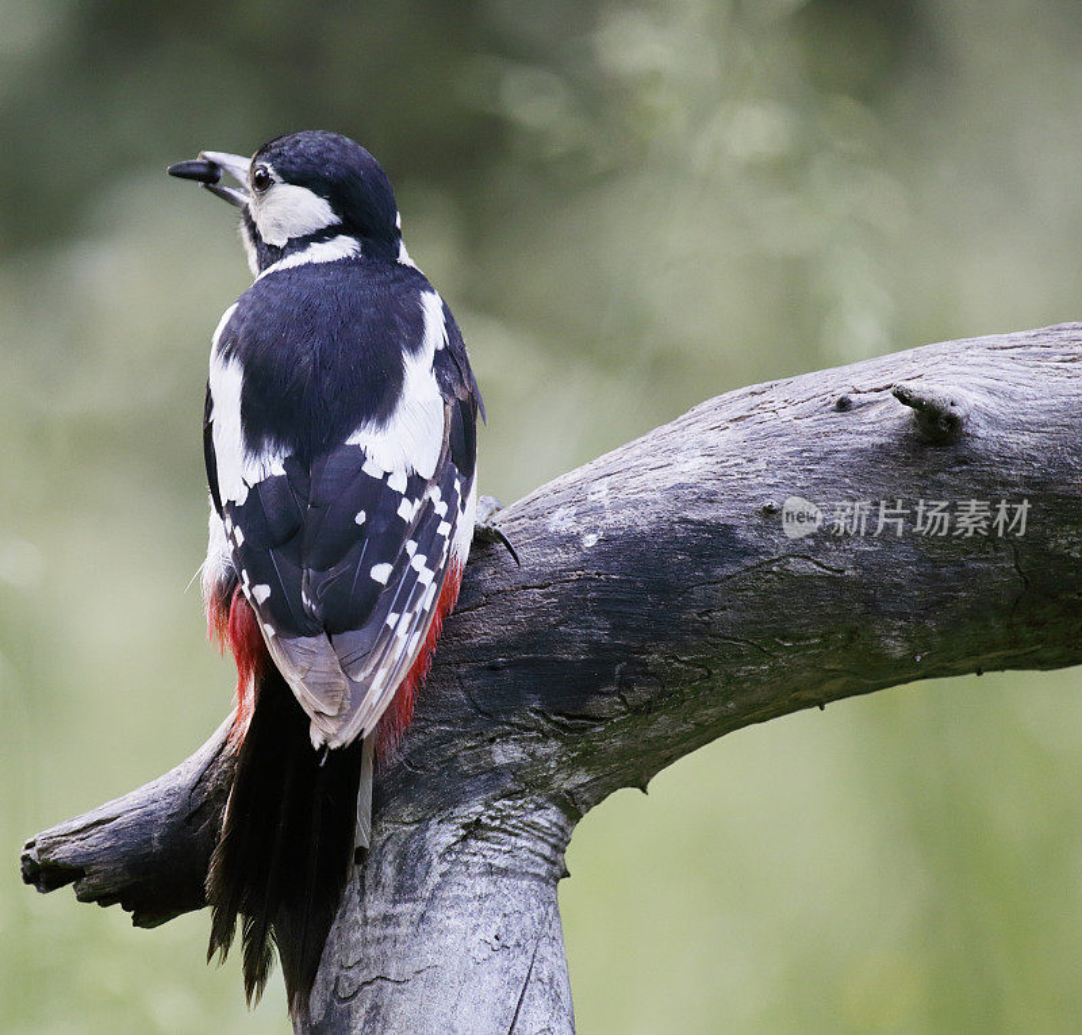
<question>Estimate the great spotted woodpecker's real width, not how big it looks in the image. (Unit: meters) Return JSON.</question>
<answer>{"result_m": 0.062}</answer>
<question>I'd like the real length of the great spotted woodpecker, please. (Unit: meters) Return JSON.</question>
<answer>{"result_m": 0.210}</answer>
